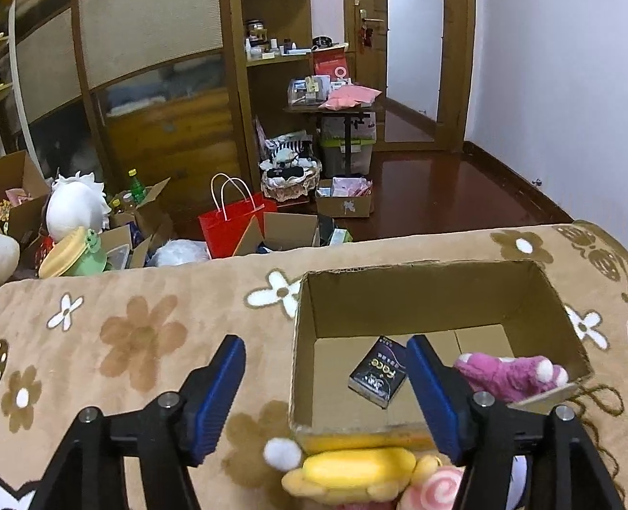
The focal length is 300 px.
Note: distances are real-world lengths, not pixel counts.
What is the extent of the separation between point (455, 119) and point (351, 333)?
2.10 meters

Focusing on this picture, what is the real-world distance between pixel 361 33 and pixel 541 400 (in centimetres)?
189.8

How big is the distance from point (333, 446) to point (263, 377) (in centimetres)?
14.0

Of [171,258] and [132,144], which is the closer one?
[171,258]

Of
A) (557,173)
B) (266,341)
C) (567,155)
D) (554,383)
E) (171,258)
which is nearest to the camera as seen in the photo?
(554,383)

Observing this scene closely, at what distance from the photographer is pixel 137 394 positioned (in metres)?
0.28

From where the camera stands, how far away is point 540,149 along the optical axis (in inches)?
49.53

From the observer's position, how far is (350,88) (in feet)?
3.42

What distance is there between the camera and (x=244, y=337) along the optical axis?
345 millimetres

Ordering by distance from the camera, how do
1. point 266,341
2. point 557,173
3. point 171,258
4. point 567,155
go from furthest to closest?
point 557,173 → point 567,155 → point 171,258 → point 266,341

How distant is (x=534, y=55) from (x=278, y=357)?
1932mm

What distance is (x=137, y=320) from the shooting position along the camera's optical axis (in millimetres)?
365

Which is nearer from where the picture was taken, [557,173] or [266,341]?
[266,341]

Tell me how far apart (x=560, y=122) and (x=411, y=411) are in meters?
1.68

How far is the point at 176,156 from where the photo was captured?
49.02 inches

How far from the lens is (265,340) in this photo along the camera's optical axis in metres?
0.34

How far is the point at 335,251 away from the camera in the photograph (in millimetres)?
459

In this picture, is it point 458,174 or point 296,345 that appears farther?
point 458,174

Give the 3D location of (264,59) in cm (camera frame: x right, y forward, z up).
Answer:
(-20.3, 97.9, 77.0)

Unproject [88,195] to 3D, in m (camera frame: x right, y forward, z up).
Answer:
(-0.696, 0.709, 0.186)

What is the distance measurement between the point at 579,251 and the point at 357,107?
0.91 metres

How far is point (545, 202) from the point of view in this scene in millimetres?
1300

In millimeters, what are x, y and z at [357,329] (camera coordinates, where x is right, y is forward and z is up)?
(47, 319, -82)
